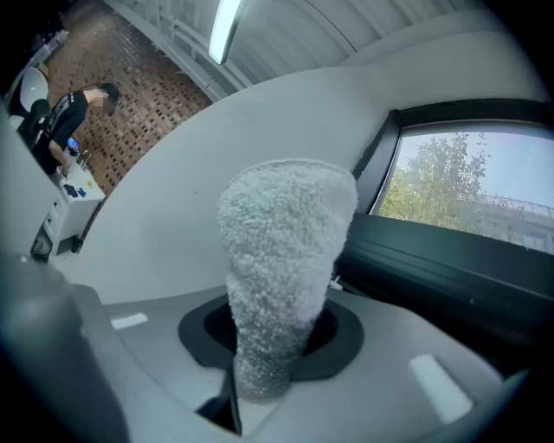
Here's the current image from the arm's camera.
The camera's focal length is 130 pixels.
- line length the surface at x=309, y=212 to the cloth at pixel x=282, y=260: 2.5cm
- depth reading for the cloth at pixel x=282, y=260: 5.8cm
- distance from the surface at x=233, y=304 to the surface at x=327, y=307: 5.3cm
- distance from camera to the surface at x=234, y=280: 6.4cm
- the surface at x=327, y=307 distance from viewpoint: 6.3cm
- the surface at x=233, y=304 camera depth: 6.3cm
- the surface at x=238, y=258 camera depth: 6.3cm
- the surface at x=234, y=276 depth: 6.4cm
